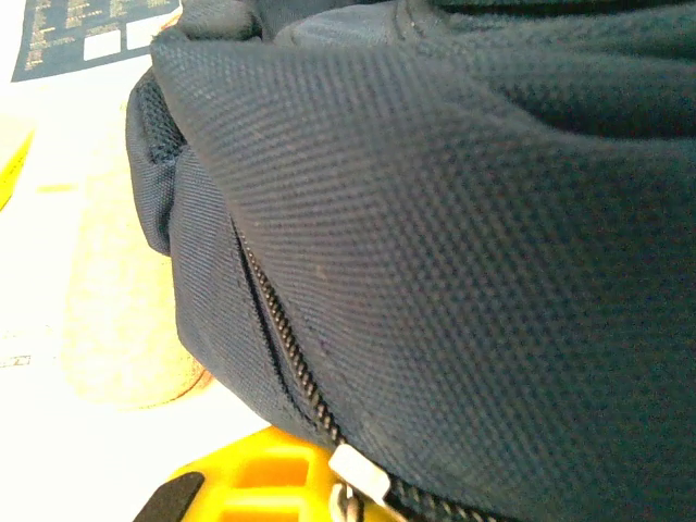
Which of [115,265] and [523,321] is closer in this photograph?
[523,321]

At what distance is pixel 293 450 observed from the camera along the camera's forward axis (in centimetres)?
7.1

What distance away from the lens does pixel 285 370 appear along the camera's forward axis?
76mm

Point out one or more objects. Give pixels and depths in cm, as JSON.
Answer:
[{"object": "silver zipper slider", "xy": [356, 475], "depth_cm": 6.0}]

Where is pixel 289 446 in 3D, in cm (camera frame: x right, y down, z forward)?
(-1.0, 3.0, 7.1)

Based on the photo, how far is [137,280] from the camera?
182 mm

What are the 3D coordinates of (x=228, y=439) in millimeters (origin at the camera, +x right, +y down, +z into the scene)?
(-50, 74, 180)

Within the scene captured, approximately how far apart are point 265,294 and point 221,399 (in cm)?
13.0

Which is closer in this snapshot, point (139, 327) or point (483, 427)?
point (483, 427)

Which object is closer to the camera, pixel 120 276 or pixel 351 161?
pixel 351 161

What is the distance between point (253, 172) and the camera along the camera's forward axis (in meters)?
0.066

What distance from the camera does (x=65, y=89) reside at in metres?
0.298

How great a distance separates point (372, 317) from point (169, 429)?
0.161 metres

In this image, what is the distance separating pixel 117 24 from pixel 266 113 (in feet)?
1.165

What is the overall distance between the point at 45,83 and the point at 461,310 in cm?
36.8

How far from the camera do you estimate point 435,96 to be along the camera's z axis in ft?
0.169

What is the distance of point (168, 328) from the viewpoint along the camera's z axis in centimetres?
17.7

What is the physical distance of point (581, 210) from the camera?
0.048 meters
